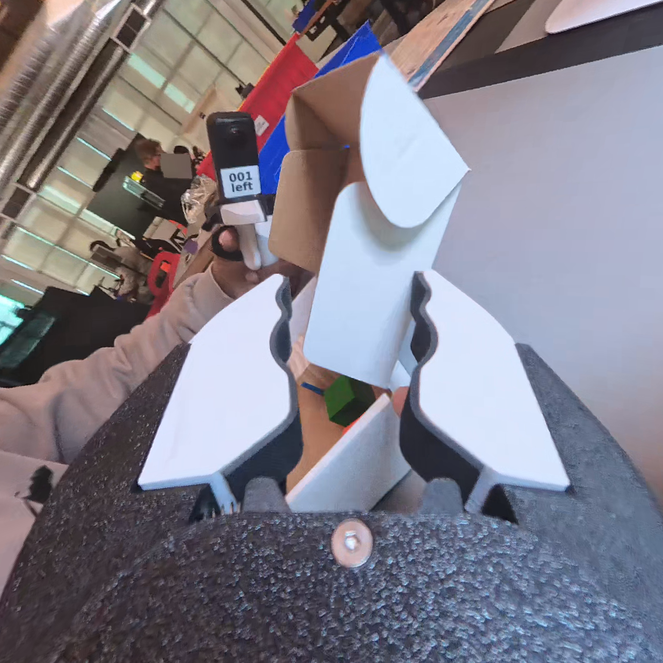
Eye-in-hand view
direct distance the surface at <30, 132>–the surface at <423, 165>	619.7 centimeters.
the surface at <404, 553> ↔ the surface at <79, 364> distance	55.0 centimeters.
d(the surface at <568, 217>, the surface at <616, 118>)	7.6 centimeters.
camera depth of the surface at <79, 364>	48.5 centimeters.
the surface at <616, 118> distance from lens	19.4 centimeters.
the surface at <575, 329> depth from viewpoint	16.4 centimeters.
